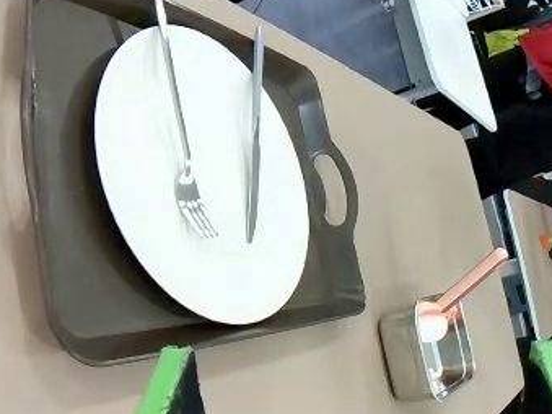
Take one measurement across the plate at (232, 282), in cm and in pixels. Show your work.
Real span ≈ 25.1 cm
Edge pixels: (143, 30), (259, 320)
Apparent span = √((259 − 143)² + (320 − 30)²) = 312 px
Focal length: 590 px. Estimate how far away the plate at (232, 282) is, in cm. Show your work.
Distance = focal length × real span ÷ apparent span = 590 × 25.1 ÷ 312 = 47.5 cm
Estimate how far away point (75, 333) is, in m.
0.337
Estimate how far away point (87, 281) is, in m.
0.357
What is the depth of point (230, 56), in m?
0.536
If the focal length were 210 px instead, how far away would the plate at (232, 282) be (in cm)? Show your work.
Distance = focal length × real span ÷ apparent span = 210 × 25.1 ÷ 312 = 16.9 cm
